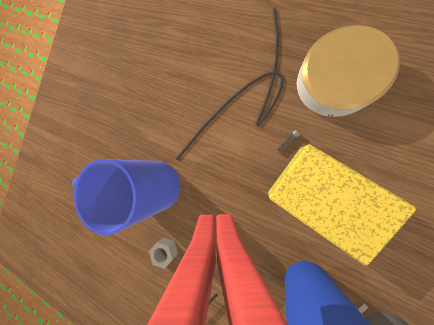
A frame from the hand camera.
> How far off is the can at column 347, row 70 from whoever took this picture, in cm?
16.8
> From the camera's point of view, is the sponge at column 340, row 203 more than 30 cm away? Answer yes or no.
No.
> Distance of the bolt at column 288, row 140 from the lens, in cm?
20.7
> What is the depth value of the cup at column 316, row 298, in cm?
14.1
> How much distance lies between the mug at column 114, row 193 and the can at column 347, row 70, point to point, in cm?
29.6
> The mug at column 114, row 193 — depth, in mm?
220
